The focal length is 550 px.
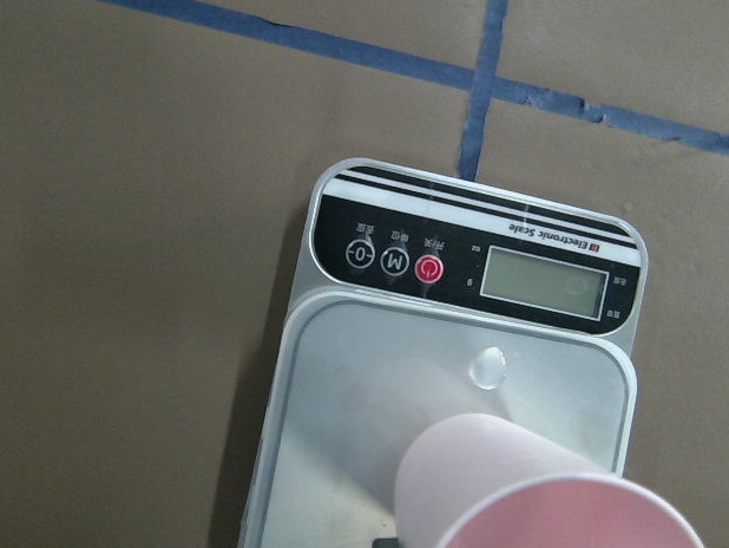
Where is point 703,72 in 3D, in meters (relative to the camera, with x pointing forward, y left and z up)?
(0.258, -0.160, 0.095)

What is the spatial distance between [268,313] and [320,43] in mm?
119

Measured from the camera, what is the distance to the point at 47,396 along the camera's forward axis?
0.744 ft

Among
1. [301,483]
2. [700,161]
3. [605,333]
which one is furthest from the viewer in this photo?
[700,161]

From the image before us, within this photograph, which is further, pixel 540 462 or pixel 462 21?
pixel 462 21

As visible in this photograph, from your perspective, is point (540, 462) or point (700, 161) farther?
point (700, 161)

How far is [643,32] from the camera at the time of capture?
0.833ft

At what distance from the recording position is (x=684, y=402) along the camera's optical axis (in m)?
0.259

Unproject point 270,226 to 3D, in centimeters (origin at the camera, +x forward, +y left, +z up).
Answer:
(23.8, 4.1, 2.1)

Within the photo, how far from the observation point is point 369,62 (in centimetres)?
24.1

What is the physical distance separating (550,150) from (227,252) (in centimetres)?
15.2

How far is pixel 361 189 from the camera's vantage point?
0.224 m

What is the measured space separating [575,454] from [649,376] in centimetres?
7.0

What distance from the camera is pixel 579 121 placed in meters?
0.251

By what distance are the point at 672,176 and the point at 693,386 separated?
0.328ft

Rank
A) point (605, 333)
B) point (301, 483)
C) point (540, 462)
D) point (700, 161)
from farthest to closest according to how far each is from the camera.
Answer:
point (700, 161) > point (605, 333) > point (301, 483) > point (540, 462)

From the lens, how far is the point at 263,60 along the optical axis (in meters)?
0.237

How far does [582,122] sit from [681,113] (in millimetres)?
50

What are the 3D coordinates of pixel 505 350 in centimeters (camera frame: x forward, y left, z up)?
(22.2, -5.7, -3.1)

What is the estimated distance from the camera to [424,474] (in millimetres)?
188

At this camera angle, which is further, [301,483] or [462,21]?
[462,21]

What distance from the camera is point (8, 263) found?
0.226m
